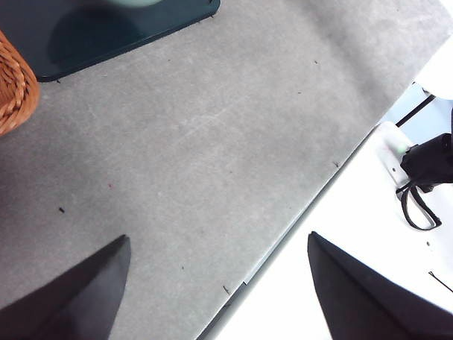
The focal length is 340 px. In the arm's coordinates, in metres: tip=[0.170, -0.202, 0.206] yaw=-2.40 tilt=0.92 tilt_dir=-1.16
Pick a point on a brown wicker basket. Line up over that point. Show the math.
Brown wicker basket: at (7, 83)
Going straight down, the gripper lands at: (133, 299)
Error right in the picture: about -0.116 m
Error up in the picture: about 0.134 m
Picture right, in the arm's axes = (cos(yaw), sin(yaw)) = (cos(-2.40), sin(-2.40)) = (-0.737, -0.675)
Picture up, in the arm's axes = (-sin(yaw), cos(yaw)) = (0.675, -0.737)
Move = error right * picture right + error up * picture up = -0.116 * (-0.737, -0.675) + 0.134 * (0.675, -0.737) = (0.176, -0.020) m
Goal = tip + move = (0.170, -0.202) + (0.176, -0.020) = (0.346, -0.222) m
Distance to move = sqrt(0.176^2 + (-0.020)^2) = 0.177 m
Already lined up (within 0.02 m)? 0.177 >= 0.02, so no
